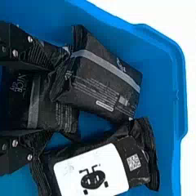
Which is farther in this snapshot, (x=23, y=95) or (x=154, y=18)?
(x=154, y=18)

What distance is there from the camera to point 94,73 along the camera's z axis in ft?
0.564

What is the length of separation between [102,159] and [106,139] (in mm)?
21

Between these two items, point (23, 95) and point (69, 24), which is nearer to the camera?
point (23, 95)

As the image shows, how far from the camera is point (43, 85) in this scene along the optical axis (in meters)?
0.161

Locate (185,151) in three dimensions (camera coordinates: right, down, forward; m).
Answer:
(0.143, 0.088, 0.283)

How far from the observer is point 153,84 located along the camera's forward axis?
239 millimetres

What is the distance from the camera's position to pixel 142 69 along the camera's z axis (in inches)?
9.64

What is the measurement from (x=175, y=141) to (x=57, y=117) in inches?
5.35

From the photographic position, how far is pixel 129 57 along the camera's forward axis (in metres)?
0.229

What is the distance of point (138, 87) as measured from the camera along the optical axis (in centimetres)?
21.3

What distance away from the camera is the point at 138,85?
0.214 metres

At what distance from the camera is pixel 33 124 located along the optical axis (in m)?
0.153

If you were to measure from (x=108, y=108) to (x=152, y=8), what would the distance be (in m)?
0.235

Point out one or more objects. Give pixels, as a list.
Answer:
- white label (92,171)
- pale band (34,112)

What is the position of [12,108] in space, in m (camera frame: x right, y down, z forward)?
(-0.074, 0.010, 0.159)

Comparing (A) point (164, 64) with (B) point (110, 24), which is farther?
(A) point (164, 64)

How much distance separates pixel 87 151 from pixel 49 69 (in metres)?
0.085
